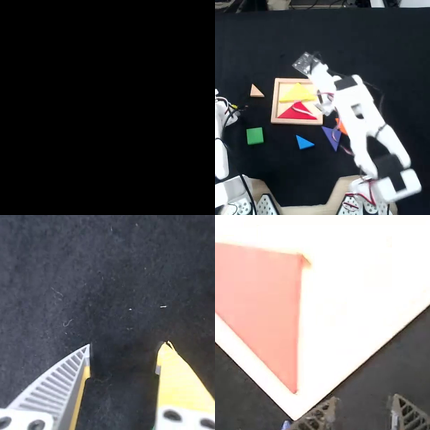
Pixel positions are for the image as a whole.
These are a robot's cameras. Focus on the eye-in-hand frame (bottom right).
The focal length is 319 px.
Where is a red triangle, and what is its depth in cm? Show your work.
Location: (250, 287)
Edges: (218, 315), (282, 253)
Apparent span = √((282 - 218)² + (315 - 253)²) = 89 px
Physical span ≈ 4.4 cm
Depth = focal length · physical span / apparent span = 319 · 4.4 / 89 = 15.8 cm
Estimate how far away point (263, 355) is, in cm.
16.3
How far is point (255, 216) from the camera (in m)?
0.152
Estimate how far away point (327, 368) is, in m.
0.169
